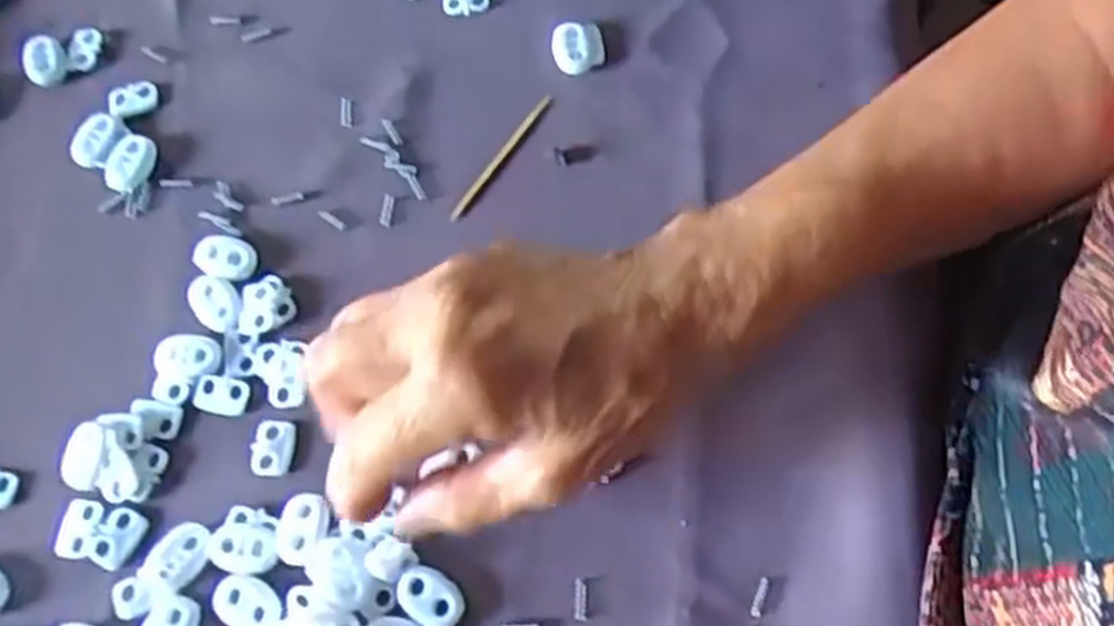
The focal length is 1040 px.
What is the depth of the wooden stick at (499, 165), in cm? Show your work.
Edges: (551, 97), (451, 221)
Actual span ~ 6.0 cm
Apparent span = sqrt((551 - 451)**2 + (221 - 97)**2) = 159 px
Distance = focal length * actual span / apparent span = 1040 * 6.0 / 159 = 39.2 cm
